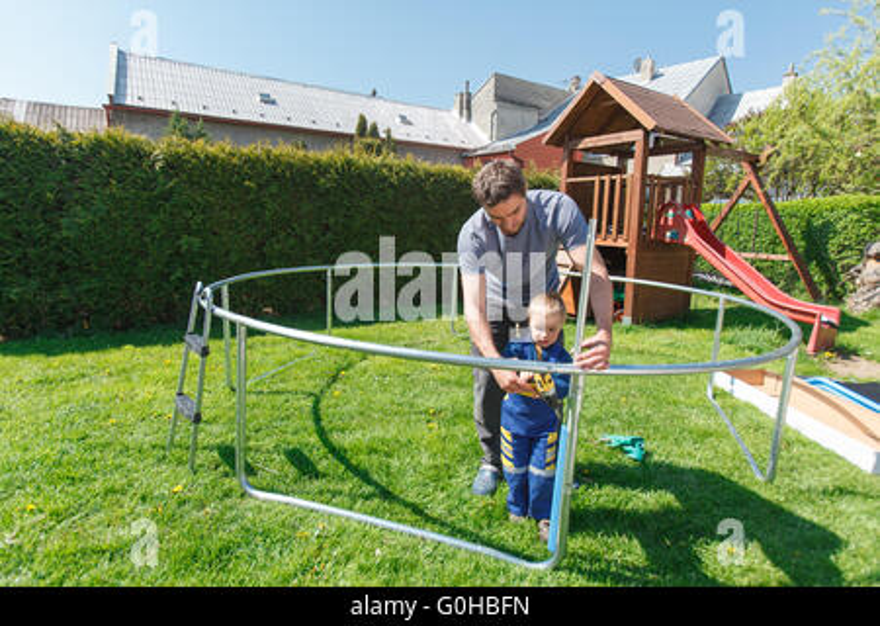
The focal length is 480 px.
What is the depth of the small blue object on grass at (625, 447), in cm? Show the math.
Endpoints: (601, 436), (645, 458)
Actual span ≈ 37.1 cm
Span in pixels = √((645 - 601)² + (458 - 436)²) = 49 px
Depth = focal length · actual span / span in pixels = 480 · 37.1 / 49 = 363.4 cm
